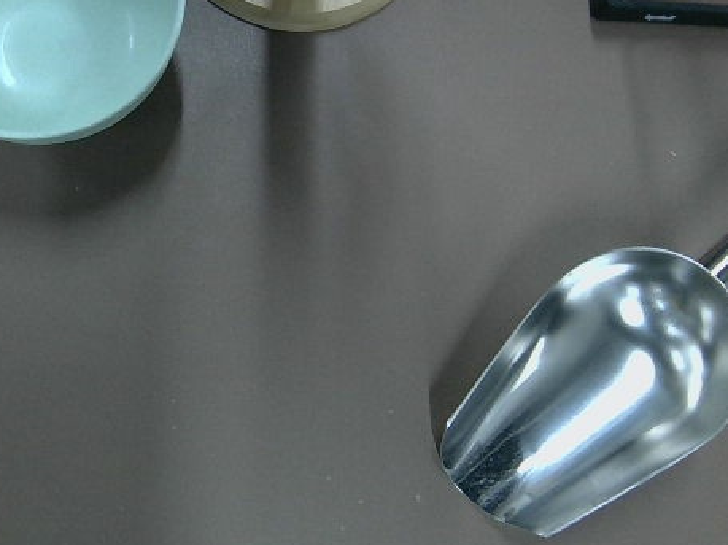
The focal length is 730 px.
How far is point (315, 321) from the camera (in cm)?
36.4
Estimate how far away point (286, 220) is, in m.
0.371
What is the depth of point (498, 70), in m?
0.391
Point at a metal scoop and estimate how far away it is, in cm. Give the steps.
Location: (628, 363)
Edge pixels: (567, 275), (678, 460)
Span in the image = sqrt((678 - 567)**2 + (460 - 275)**2) = 216 px
Actual span ~ 9.7 cm
Distance = focal length * actual span / span in the image = 730 * 9.7 / 216 = 32.8 cm
